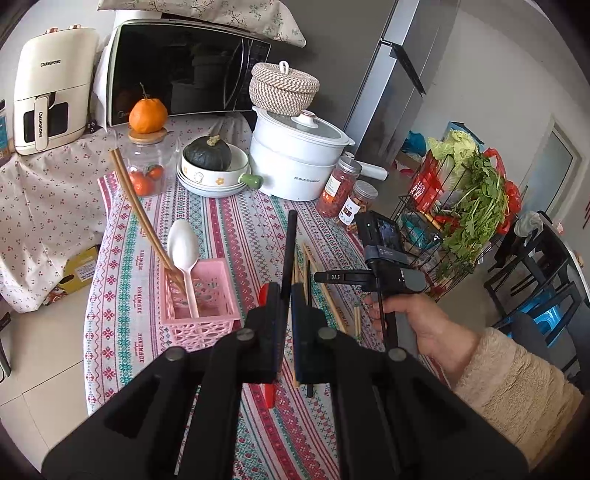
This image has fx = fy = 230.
distance camera the white spoon at (181, 244)
213 millimeters
Is the white pot at (299, 155) more distant from the camera than 890 millimeters?
nope
Please report the distance between the lens and the orange at (148, 116).
322 millimeters
What depth would a depth sensor at the camera report for the green squash at (210, 165)?
418 millimeters
Give the depth of the point at (173, 96) relative to the camera.
435 millimeters
